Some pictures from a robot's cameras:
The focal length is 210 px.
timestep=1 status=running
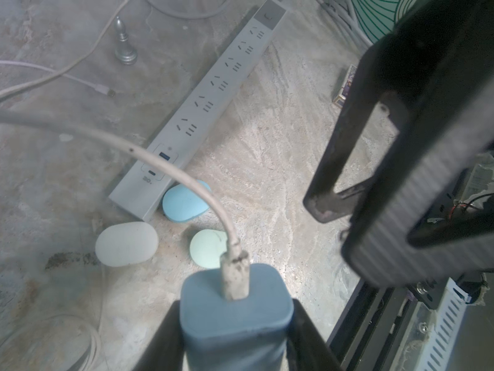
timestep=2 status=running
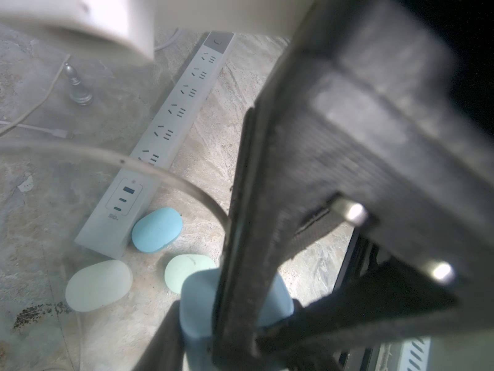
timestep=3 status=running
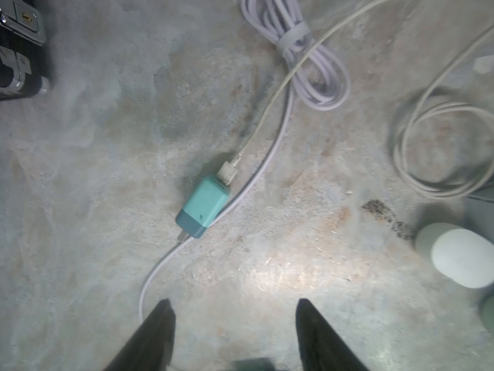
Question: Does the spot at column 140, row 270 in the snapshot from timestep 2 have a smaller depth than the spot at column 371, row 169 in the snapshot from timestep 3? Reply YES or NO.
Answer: NO

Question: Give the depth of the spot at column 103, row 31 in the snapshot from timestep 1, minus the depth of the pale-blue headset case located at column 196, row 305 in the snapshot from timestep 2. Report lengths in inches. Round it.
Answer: 9

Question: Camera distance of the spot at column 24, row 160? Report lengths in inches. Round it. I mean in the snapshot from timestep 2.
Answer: 10

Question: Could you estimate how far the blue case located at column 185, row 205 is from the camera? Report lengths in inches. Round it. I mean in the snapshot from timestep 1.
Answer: 9

